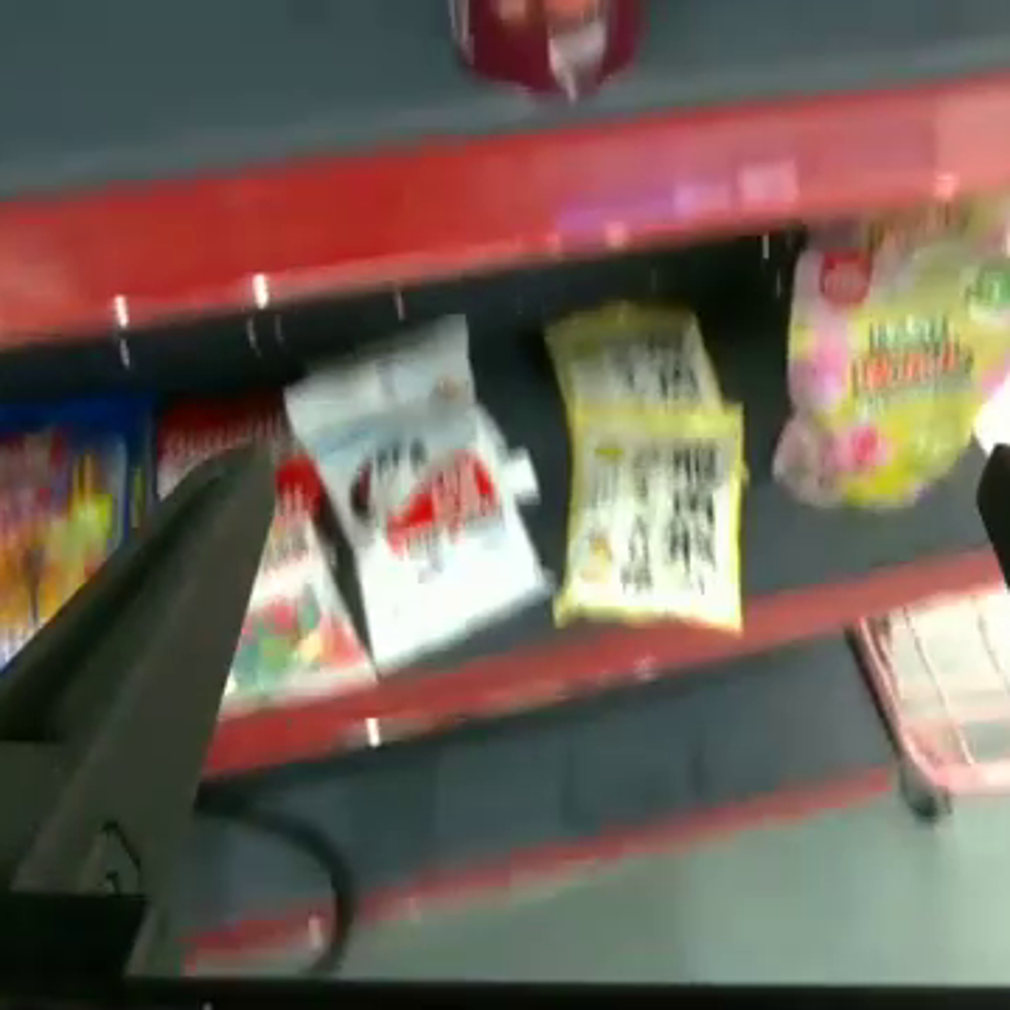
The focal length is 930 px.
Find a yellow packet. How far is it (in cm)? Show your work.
Location: (638, 461)
Endpoints: (571, 513), (739, 519)
Apparent size = sqrt((739 - 571)^2 + (519 - 513)^2) = 168 px
True size ≈ 12.3 cm
Distance from the camera = focal length * true size / apparent size = 930 * 12.3 / 168 = 68.1 cm
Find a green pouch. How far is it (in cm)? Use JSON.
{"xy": [910, 310], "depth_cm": 60.6}
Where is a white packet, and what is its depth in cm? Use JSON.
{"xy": [394, 469], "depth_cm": 67.0}
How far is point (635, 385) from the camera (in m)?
0.751
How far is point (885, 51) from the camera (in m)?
0.322
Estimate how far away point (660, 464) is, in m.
0.707
